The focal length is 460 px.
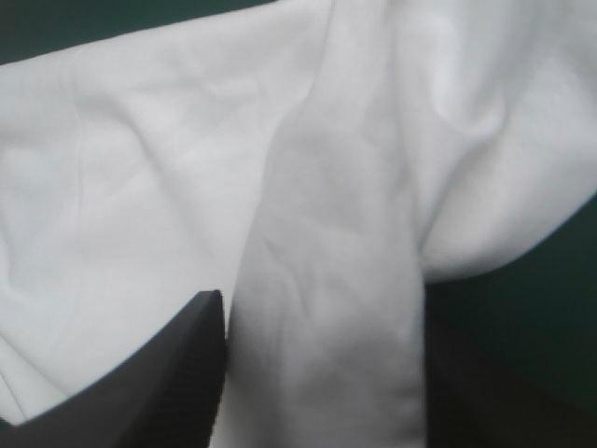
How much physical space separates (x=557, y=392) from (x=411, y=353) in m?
0.038

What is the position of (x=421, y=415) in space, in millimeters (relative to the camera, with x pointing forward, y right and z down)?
(96, 25, 44)

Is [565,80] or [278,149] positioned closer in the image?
[565,80]

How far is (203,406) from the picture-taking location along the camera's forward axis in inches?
3.94

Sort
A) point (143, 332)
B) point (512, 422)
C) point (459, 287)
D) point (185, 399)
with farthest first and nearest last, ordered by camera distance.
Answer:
1. point (143, 332)
2. point (459, 287)
3. point (185, 399)
4. point (512, 422)

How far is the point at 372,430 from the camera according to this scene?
0.378 ft

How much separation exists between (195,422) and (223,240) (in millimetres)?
61

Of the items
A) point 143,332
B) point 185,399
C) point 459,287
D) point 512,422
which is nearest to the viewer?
point 512,422

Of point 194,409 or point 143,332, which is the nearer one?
point 194,409

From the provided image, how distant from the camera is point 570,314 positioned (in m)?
0.104

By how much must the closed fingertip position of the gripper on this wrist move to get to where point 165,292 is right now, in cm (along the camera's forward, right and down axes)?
(3.3, -4.6, -0.2)

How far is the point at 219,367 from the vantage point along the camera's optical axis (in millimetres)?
113

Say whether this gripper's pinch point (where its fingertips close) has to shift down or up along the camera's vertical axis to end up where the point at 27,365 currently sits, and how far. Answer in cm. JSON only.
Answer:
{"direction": "down", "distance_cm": 3.1}

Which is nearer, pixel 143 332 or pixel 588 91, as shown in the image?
pixel 588 91

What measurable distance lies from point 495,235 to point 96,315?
5.29 inches

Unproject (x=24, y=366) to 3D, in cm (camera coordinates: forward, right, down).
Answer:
(18.1, -10.6, 6.4)

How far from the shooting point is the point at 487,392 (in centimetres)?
7.4

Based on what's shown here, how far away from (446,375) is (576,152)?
0.190ft

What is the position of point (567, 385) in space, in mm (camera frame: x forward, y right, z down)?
(105, 61, 41)

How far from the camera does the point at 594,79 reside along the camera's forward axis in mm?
100

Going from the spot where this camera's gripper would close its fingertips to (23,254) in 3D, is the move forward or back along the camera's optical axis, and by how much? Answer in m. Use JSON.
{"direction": "forward", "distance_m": 0.071}

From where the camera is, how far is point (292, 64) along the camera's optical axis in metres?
0.139

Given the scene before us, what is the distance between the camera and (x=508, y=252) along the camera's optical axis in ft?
0.360

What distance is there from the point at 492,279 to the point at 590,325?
2.2 centimetres

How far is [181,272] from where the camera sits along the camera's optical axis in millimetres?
154

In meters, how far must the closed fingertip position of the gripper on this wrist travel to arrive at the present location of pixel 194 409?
0.037
